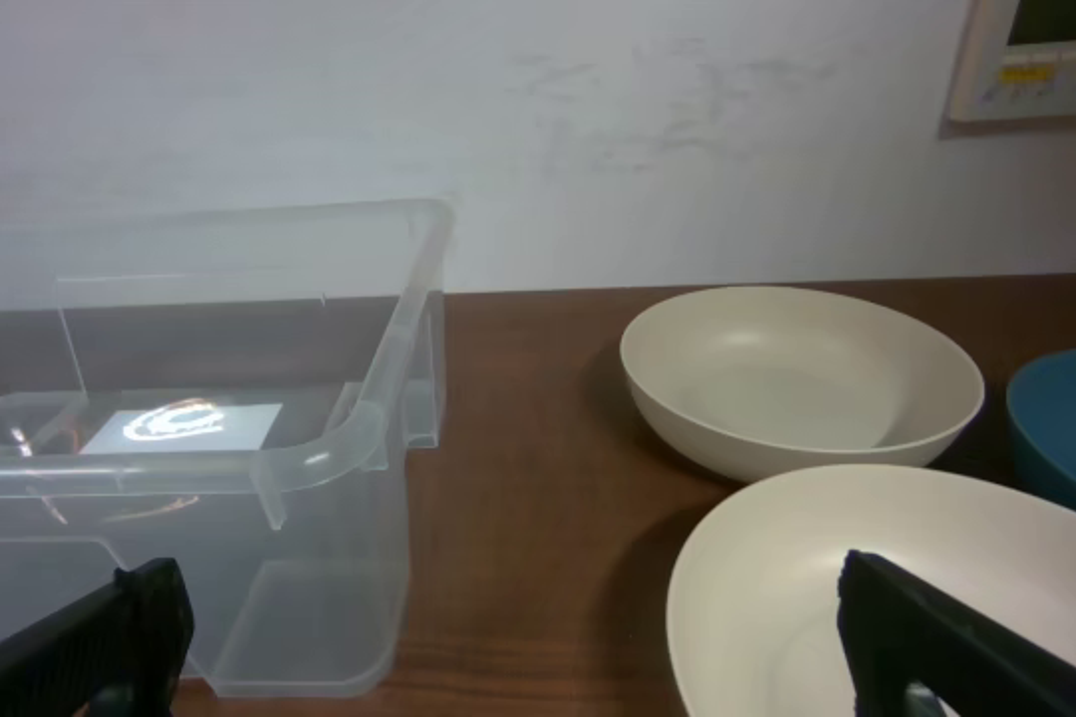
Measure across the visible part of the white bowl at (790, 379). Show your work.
Actual size ≈ 19.3 cm
Edges: (634, 394), (973, 363)
Size in the image = √((973 − 634)² + (394 − 363)²) = 340 px
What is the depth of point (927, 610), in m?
0.07
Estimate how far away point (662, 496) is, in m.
0.36
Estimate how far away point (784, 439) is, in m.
0.39
